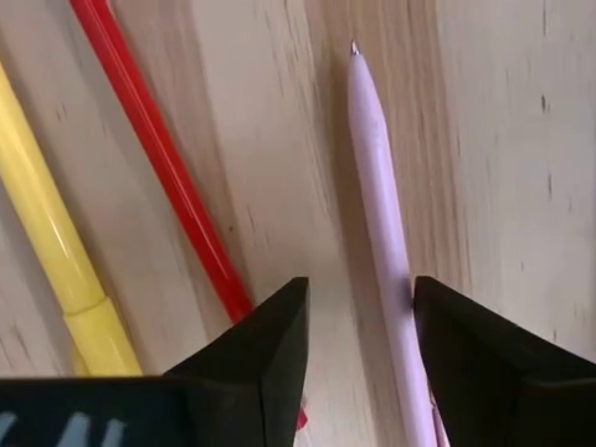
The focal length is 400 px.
**If the gripper moved right, as seen from its wrist camera, would that carry it toward the thin red stick at pixel (168,160)? Format: JSON**
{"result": "no"}

**If the thin red stick at pixel (168,160) stays put and the pale pink pen at pixel (381,211) is nudged so they touch, which way is the pale pink pen at pixel (381,211) nudged, right or left, as the camera sees it? Format: JSON**
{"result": "left"}

**If the pale pink pen at pixel (381,211)'s image x-coordinate (increasing rightward) were mistakenly reported using the yellow pen at pixel (22,186)'s, would the value be too small or too large? Format: JSON**
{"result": "too small"}

**To turn away from the yellow pen at pixel (22,186), should the wrist camera pan right or left? Format: JSON**
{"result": "right"}

